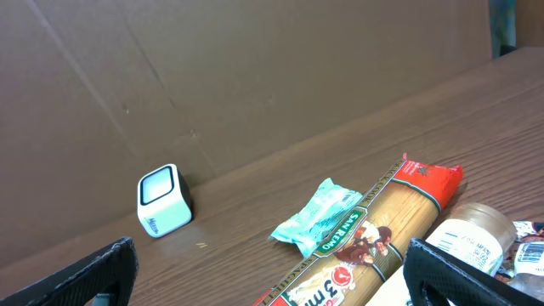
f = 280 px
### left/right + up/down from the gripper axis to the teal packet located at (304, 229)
0.043 m to the right / 0.160 m down

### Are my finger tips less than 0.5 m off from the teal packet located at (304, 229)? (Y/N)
Y

